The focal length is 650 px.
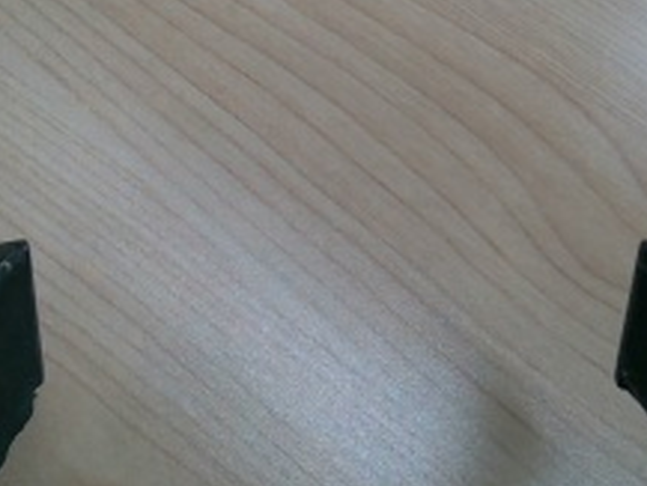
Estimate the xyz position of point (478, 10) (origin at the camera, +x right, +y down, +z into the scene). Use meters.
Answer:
(0.039, -0.059, 0.166)

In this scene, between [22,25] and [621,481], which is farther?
[22,25]

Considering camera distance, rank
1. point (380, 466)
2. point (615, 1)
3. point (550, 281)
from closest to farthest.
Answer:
point (380, 466)
point (550, 281)
point (615, 1)

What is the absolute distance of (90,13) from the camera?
150 millimetres

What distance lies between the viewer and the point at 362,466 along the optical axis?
4.45 inches

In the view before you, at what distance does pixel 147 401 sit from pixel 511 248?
0.078 metres

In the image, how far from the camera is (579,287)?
134 mm

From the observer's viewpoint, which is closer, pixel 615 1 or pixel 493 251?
pixel 493 251

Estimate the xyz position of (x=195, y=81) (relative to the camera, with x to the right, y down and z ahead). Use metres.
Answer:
(-0.029, -0.037, 0.145)

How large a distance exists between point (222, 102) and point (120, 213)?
3.5 centimetres

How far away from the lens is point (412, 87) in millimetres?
152

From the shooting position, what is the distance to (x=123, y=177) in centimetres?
13.2

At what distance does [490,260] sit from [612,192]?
3.5 centimetres

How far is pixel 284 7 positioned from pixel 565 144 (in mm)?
74

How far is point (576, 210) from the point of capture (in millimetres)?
142

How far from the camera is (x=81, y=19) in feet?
0.488

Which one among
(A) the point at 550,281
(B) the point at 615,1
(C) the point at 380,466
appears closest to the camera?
(C) the point at 380,466

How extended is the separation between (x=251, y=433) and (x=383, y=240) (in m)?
0.046

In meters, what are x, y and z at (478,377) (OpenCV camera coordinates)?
(0.028, 0.025, 0.123)

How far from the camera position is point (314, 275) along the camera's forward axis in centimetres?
12.8

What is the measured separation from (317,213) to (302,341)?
0.090ft

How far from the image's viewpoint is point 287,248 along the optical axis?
0.425ft
